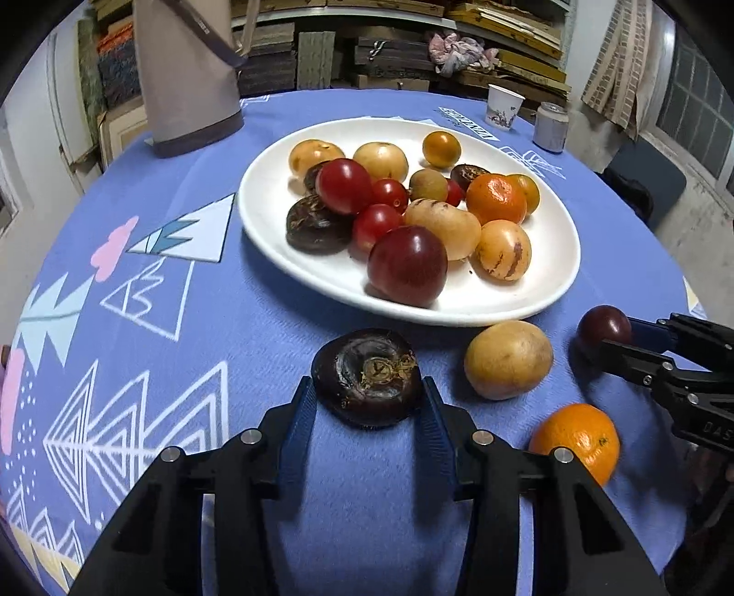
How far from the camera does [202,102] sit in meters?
0.254

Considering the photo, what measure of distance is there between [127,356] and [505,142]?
538 millimetres

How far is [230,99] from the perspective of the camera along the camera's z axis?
0.289 m

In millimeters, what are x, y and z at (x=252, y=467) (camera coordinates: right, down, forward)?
(-32, 43, 65)

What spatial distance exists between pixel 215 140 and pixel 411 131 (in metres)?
0.278

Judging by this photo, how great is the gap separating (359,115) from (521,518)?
498mm

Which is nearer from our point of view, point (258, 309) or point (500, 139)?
point (258, 309)

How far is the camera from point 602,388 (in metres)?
0.132

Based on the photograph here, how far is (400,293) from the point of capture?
12.7 centimetres

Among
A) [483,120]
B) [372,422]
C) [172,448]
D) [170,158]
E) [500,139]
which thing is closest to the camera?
[172,448]

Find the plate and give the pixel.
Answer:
(528, 294)

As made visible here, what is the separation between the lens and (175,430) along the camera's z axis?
107 millimetres

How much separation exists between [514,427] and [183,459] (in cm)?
14.1

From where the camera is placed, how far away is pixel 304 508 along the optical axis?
96mm

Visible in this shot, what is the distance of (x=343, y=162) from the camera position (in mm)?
137

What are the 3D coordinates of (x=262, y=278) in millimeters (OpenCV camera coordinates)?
(-65, -21, 164)

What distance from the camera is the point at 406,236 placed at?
12.5 centimetres

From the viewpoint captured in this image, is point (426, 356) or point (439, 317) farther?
point (426, 356)
